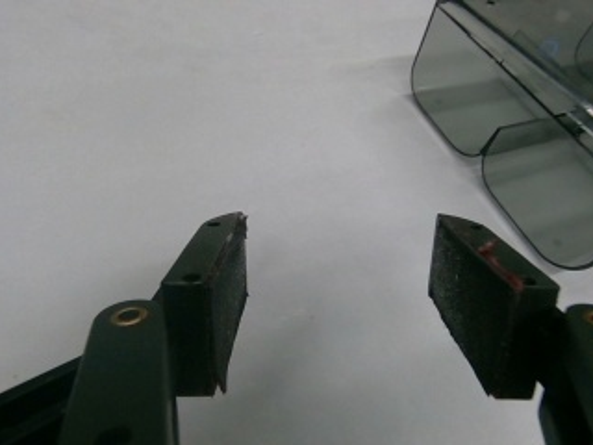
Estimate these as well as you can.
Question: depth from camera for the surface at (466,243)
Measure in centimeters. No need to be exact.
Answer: 8 cm.

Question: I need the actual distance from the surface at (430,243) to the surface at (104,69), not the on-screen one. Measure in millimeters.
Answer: 169 mm.

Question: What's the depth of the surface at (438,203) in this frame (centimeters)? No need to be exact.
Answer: 17 cm.

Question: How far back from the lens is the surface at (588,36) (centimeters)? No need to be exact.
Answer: 23 cm.

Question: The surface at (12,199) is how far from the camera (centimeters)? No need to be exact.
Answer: 15 cm.

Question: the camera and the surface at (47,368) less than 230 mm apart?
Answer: Yep.

